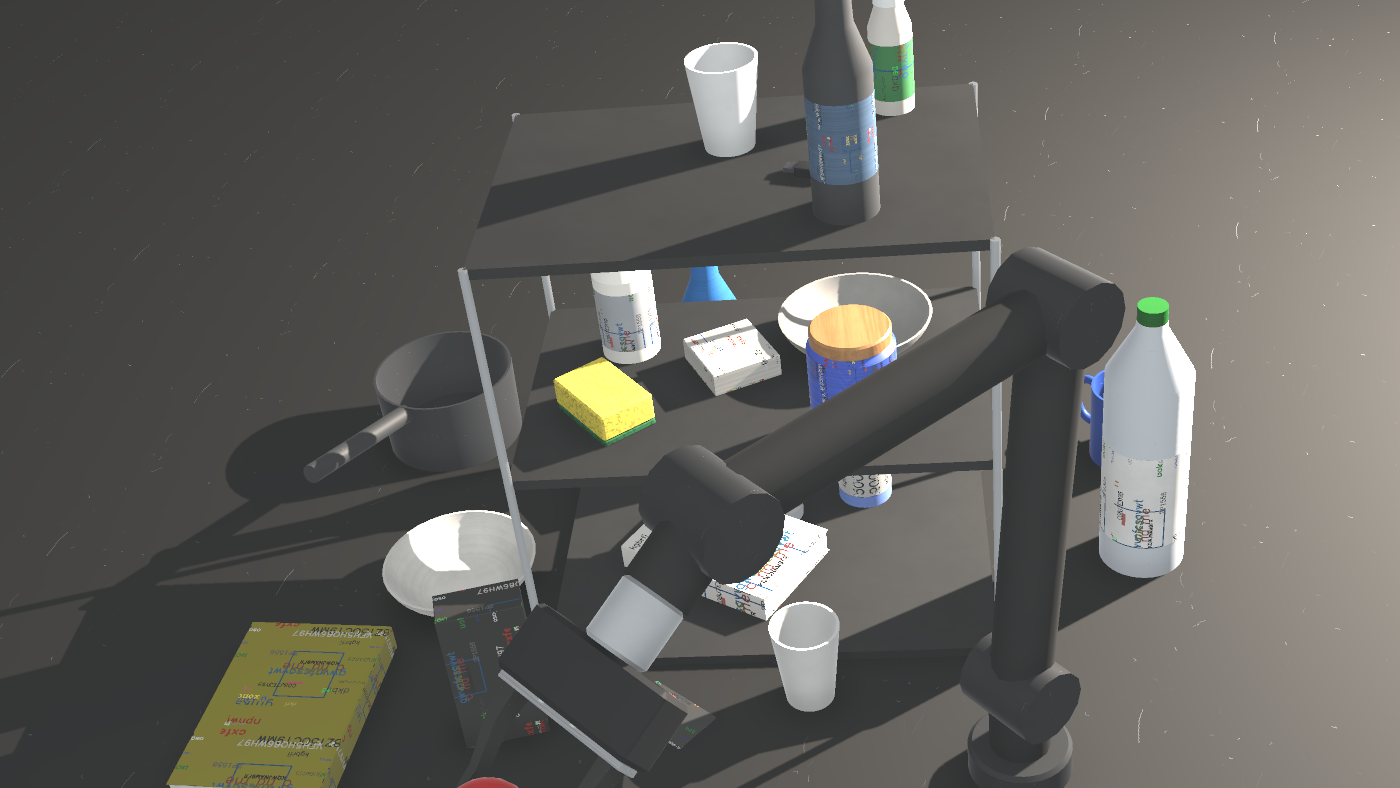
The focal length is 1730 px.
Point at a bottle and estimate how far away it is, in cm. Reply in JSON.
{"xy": [627, 315], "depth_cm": 177.4}
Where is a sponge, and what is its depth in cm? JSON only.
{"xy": [604, 401], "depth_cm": 169.5}
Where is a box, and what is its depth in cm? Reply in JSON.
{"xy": [477, 650], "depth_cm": 165.5}
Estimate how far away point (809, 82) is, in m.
1.458
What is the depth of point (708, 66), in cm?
165.3
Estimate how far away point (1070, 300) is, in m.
1.315
